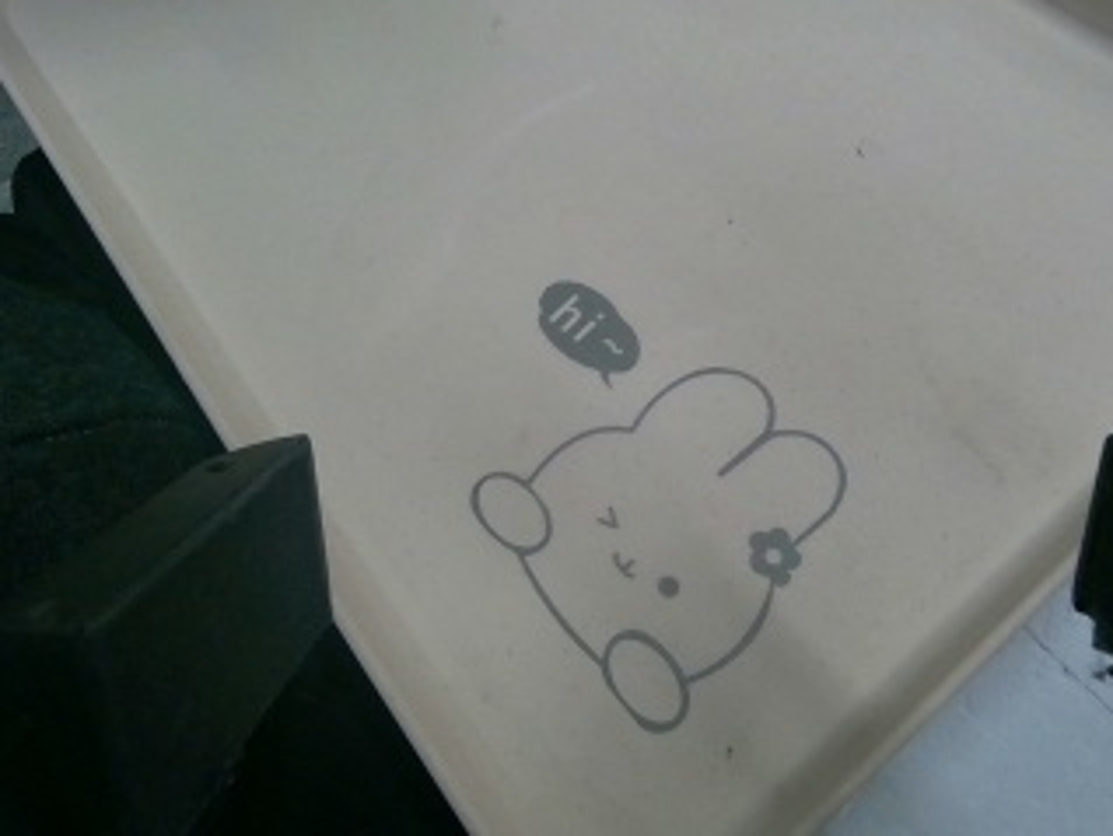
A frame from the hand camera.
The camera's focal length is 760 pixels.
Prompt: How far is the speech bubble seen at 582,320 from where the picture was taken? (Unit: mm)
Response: 193 mm

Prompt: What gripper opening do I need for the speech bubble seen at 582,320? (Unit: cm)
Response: 1.7 cm

